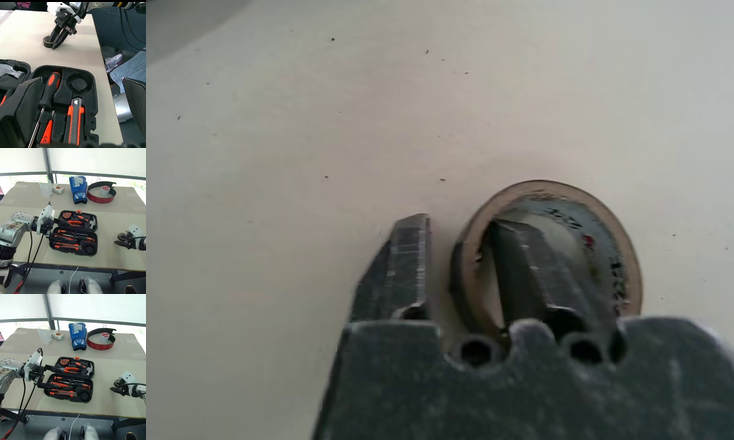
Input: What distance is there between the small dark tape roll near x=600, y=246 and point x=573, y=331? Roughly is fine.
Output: Around 2 inches, point to point.
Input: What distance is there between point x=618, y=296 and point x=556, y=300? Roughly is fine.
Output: Around 2 inches, point to point.
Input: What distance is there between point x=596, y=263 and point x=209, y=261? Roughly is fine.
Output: Around 4 inches, point to point.
